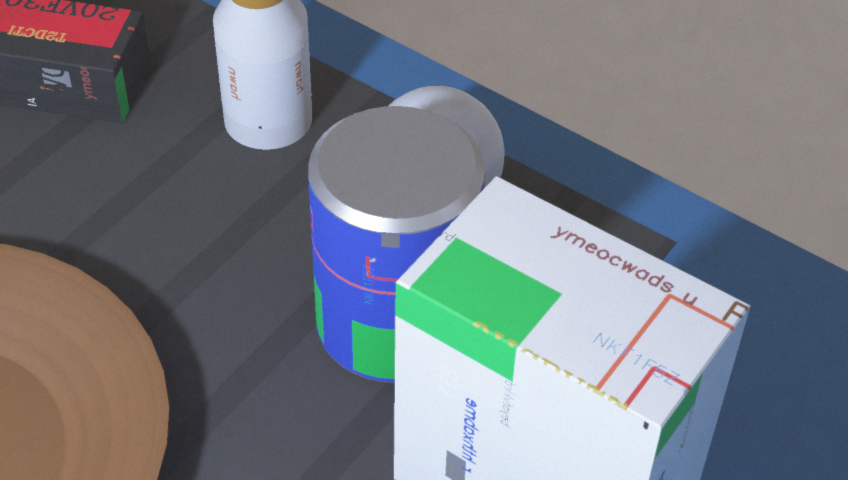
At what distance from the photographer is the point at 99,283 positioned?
0.69 m

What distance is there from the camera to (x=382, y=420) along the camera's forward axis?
66.9cm

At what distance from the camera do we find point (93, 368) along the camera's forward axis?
67.0 cm

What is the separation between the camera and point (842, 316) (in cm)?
71.5

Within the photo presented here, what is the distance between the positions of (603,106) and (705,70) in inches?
6.68

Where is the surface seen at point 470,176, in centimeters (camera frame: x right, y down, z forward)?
(1.9, -2.6, 61.8)

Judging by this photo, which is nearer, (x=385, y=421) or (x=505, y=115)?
(x=385, y=421)

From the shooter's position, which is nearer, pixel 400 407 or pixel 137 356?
pixel 400 407

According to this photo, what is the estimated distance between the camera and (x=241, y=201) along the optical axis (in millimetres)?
756

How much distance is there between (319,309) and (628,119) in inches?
56.16

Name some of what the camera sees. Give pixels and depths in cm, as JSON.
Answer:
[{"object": "can", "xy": [381, 221], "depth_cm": 60.2}]

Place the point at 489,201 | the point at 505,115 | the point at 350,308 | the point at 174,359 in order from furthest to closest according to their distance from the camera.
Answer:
the point at 505,115 > the point at 174,359 > the point at 350,308 > the point at 489,201

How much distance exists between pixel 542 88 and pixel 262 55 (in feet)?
4.53

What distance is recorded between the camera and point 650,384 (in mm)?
484

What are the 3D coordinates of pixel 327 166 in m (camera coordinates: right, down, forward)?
(-0.040, -0.030, 0.620)

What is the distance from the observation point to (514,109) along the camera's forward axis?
80.6 cm

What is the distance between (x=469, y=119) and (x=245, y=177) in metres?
0.13

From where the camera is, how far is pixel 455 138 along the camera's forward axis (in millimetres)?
633
